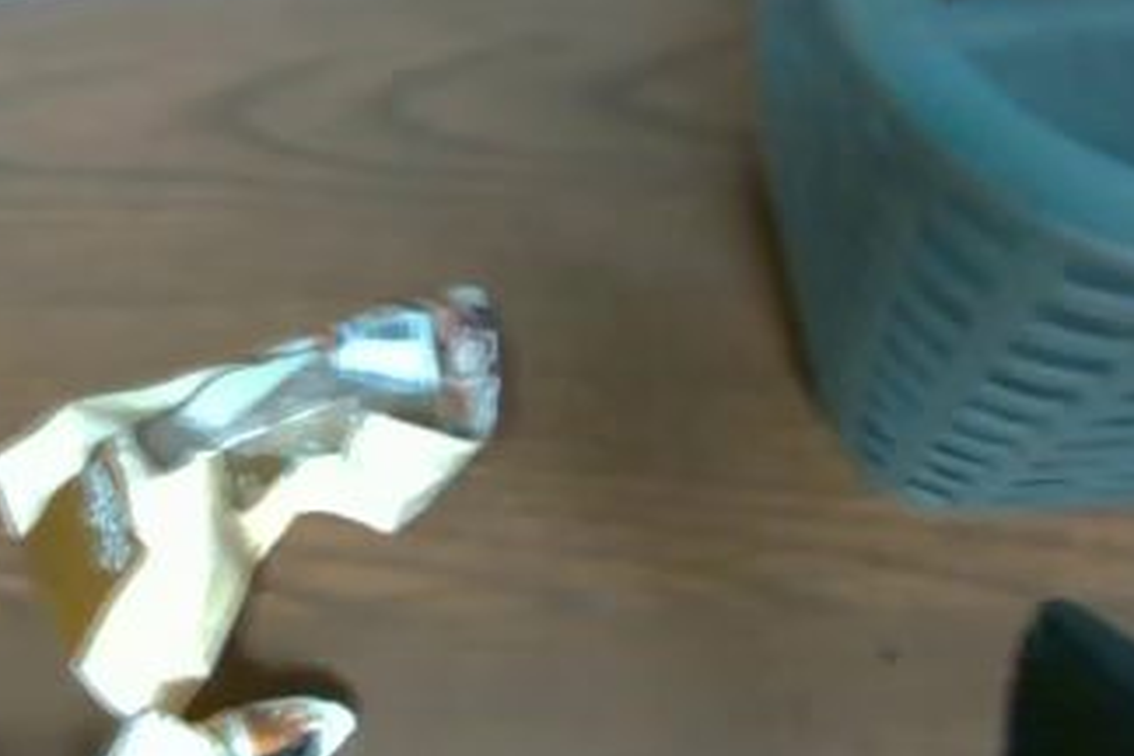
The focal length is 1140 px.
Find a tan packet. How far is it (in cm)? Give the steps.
Pixel: (162, 477)
Edges: (39, 594), (498, 387)
Span in the image = sqrt((498 - 39)^2 + (594 - 387)^2) = 504 px
Actual span ≈ 20.2 cm
Distance = focal length * actual span / span in the image = 1140 * 20.2 / 504 = 45.7 cm
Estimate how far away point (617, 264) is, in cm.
50.9
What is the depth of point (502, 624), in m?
0.439
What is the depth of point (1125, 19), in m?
0.501
